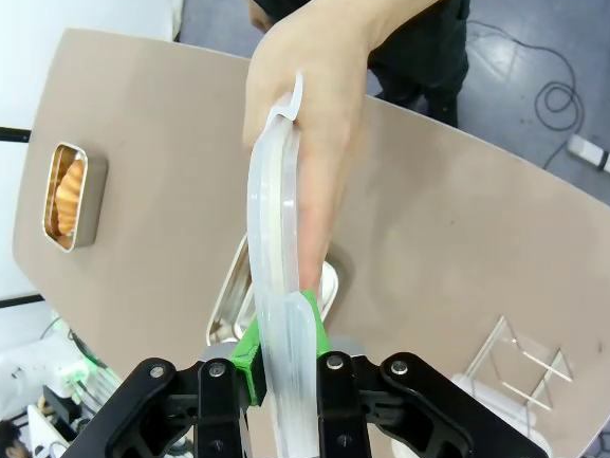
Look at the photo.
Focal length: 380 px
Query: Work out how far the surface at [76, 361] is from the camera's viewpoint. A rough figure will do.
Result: It's about 84 cm away.
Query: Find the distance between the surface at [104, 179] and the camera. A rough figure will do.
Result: The camera is 61 cm from the surface at [104, 179].
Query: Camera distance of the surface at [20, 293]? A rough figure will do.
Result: 138 cm or so.
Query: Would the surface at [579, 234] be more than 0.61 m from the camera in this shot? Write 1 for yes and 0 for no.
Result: 0
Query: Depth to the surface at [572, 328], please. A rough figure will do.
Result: Around 35 cm.
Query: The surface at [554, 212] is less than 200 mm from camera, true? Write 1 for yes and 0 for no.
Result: 0
